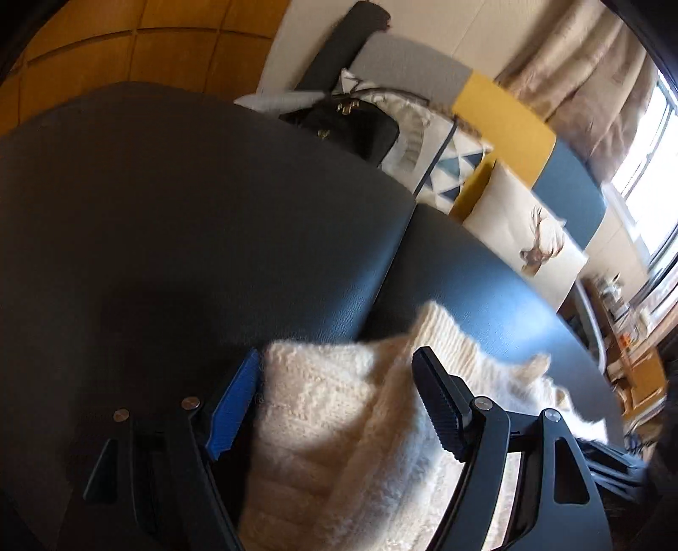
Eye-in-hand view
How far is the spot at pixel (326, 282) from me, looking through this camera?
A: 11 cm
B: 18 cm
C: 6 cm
B: 18 cm
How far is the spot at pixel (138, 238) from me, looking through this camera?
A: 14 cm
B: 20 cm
A: 14 cm
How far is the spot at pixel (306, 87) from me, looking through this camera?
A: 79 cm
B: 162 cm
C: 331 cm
A: 79 cm
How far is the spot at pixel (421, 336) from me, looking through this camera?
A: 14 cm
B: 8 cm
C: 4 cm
A: 14 cm
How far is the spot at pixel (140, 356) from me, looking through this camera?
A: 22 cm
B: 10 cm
B: 10 cm
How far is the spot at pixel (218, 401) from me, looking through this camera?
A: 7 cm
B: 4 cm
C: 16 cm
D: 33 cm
A: 7 cm
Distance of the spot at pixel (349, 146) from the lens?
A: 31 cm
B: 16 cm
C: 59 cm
C: 59 cm
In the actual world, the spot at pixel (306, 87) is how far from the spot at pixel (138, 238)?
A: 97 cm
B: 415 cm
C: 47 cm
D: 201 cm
A: 97 cm
